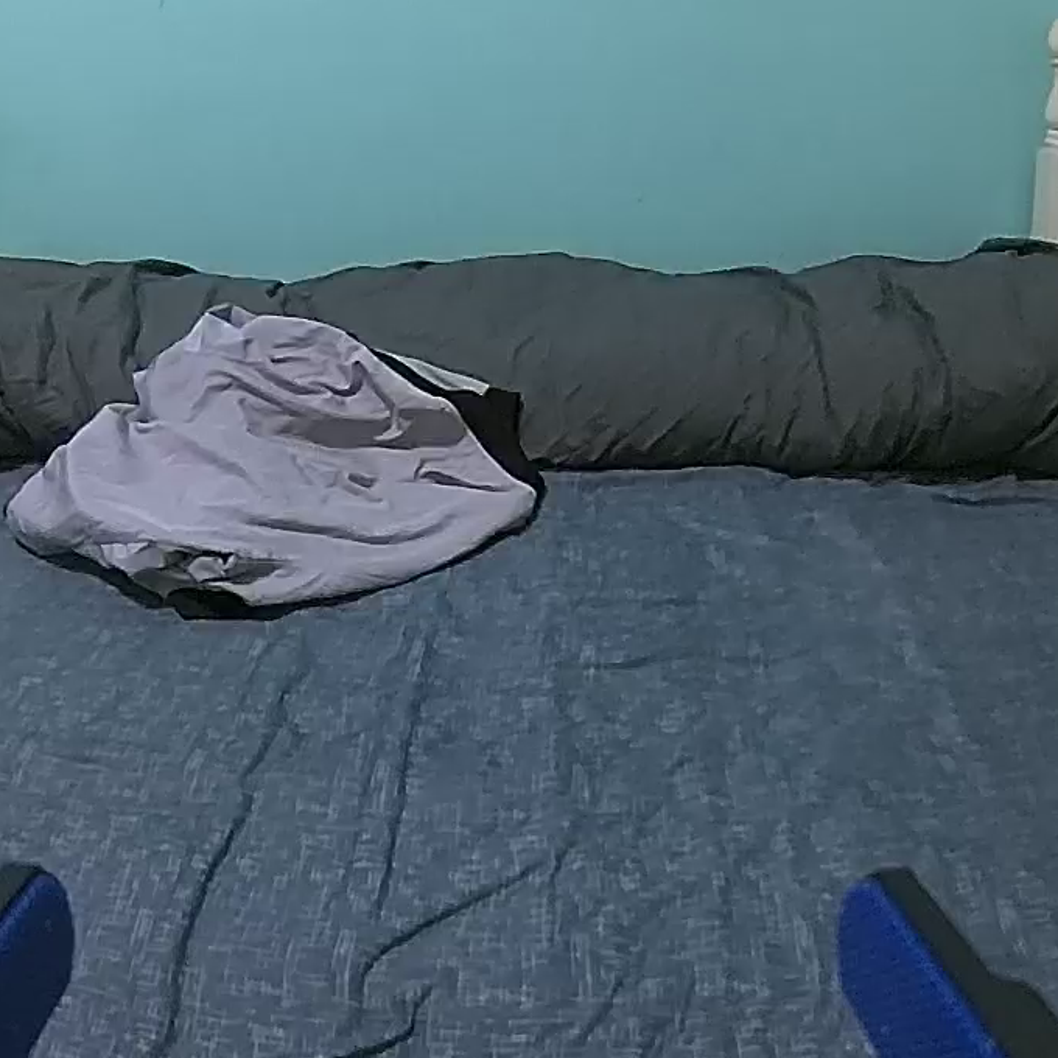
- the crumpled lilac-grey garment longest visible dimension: 0.460 metres
